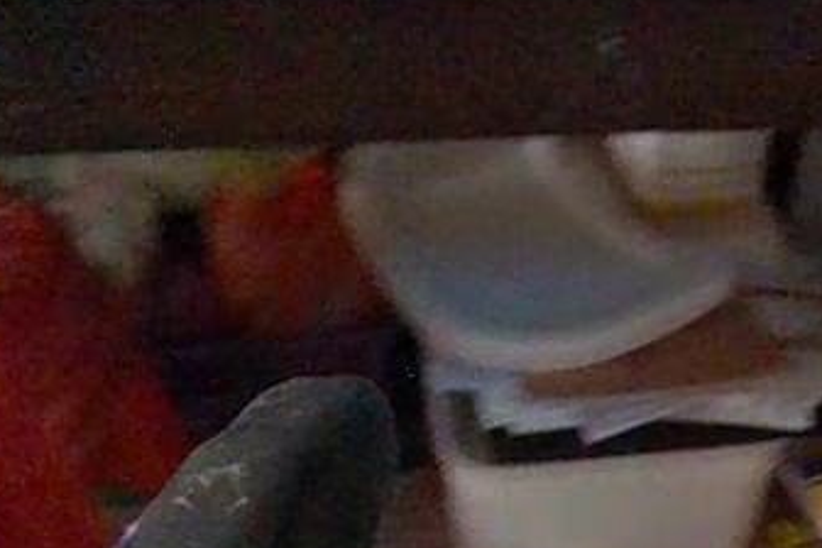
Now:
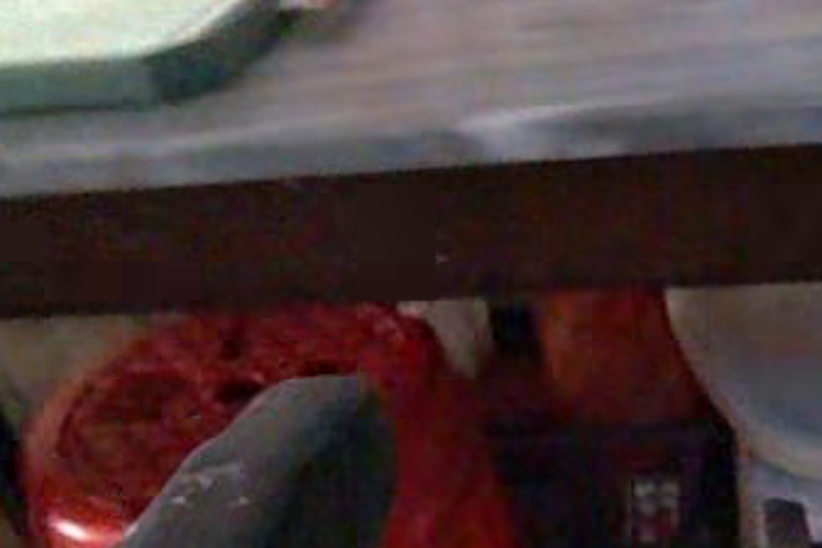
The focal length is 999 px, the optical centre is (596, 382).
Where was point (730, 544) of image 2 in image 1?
[412, 441]
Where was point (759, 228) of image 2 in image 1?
[362, 75]
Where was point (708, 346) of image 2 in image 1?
[383, 241]
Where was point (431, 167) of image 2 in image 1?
out of view
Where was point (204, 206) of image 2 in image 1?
out of view
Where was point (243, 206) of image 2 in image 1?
out of view
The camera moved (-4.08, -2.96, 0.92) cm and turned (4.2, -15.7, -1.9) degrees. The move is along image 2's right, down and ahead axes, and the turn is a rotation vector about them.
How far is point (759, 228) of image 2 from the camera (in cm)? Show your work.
Same point in image 1: (362, 75)
Lens distortion: small
Without the rotation = (362, 75) rotated by (-4.2, 15.7, 1.9) degrees = (650, 157)
Parallax in x = 650 - 759 = -109 px
Pixels from centre = 650 - 596 = 54 px
Depth = (focal length * move right - pixels from centre * move ahead) / parallax = (999 * (-4.08) - 54 * 0.92) / (-109) = (-4075.92 - 49.68) / (-109) = -4125.6 / (-109) = 37.8 cm
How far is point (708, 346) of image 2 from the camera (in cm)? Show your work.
Same point in image 1: (383, 241)
Lens distortion: small
Without the rotation = (383, 241) rotated by (-4.2, 15.7, 1.9) degrees = (664, 315)
Parallax in x = 664 - 708 = -44 px
Pixels from centre = 664 - 596 = 68 px
Depth = (focal length * move right - pixels from centre * move ahead) / parallax = (999 * (-4.08) - 68 * 0.92) / (-44) = (-4075.92 - 62.56) / (-44) = -4138.48 / (-44) = 94.1 cm
